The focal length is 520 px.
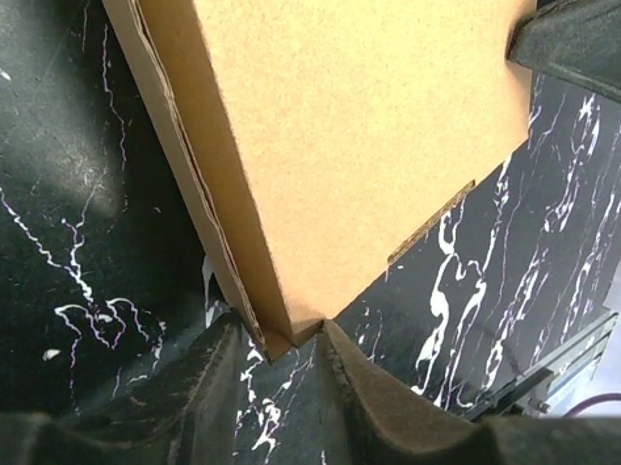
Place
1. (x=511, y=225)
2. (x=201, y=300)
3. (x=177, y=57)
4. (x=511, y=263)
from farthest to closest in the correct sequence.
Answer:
1. (x=511, y=263)
2. (x=511, y=225)
3. (x=201, y=300)
4. (x=177, y=57)

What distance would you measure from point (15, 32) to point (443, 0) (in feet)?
0.34

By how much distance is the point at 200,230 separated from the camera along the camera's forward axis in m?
0.14

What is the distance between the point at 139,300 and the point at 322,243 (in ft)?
0.17

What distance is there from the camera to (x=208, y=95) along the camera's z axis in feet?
0.32

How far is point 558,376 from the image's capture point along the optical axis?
1.736 ft

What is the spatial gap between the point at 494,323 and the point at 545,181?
9.6cm

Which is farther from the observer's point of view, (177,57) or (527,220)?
(527,220)

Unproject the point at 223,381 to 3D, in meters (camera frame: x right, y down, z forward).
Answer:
(-0.019, 0.033, 0.112)

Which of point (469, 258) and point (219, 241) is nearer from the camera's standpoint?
point (219, 241)

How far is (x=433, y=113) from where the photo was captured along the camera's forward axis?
152 mm

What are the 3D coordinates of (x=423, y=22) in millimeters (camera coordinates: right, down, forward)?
(29, -53, 136)

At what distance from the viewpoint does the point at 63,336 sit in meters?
0.12

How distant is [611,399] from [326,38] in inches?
26.11

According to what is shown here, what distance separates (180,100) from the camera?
105 millimetres

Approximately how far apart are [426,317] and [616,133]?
0.24 meters

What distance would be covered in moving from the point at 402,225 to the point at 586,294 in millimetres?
422

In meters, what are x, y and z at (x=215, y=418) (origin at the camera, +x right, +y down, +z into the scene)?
(-0.019, 0.037, 0.101)

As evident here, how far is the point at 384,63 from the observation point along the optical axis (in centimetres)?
12.9

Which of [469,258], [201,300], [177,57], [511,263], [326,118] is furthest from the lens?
[511,263]

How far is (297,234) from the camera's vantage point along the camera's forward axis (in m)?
0.12

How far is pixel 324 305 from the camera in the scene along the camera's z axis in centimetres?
14.0

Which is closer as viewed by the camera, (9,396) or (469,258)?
(9,396)
